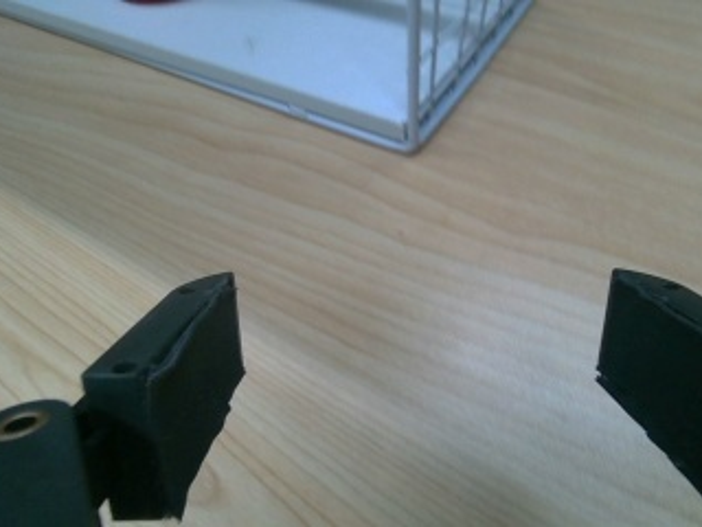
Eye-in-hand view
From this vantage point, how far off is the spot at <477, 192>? 18.8 cm
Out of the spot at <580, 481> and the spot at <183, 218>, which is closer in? the spot at <580, 481>
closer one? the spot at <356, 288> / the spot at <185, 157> the spot at <356, 288>
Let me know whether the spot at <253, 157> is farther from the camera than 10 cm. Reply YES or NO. YES
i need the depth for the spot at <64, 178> 21.5 cm
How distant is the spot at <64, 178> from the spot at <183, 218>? 6.5 cm
